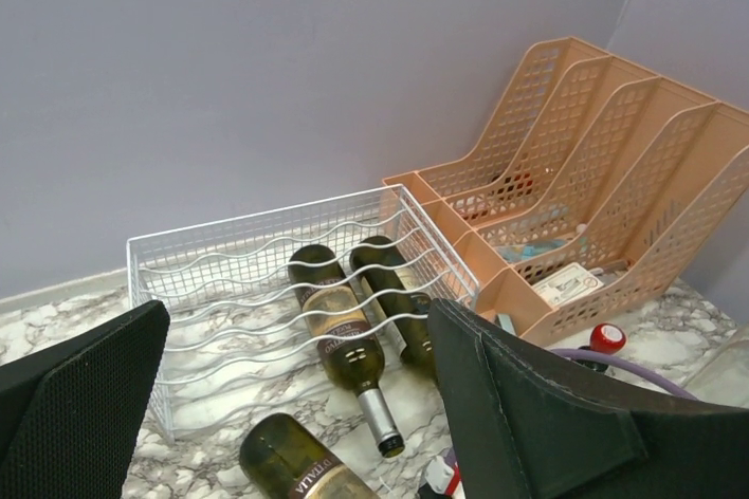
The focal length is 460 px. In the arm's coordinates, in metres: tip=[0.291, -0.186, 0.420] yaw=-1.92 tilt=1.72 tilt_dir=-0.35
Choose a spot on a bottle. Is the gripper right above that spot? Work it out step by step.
Bottle: pixel (350, 356)
Going straight down, the gripper lands: below the picture
Offset right in the picture ≈ 0.052 m
Offset up in the picture ≈ 0.217 m
Picture right, in the arm's axes = (cos(yaw), sin(yaw)) = (cos(-1.92), sin(-1.92)) = (-0.342, -0.940)
Picture up, in the arm's axes = (-sin(yaw), cos(yaw)) = (0.940, -0.342)
Move = offset right × picture right + offset up × picture up = 0.052 × (-0.342, -0.940) + 0.217 × (0.940, -0.342) = (0.186, -0.123) m
New position = tip + move = (0.291, -0.186) + (0.186, -0.123) = (0.477, -0.309) m
Distance to move = √(0.186² + (-0.123)²) = 0.223 m
Lined up (within 0.02 m)? 0.223 ≥ 0.02, so no
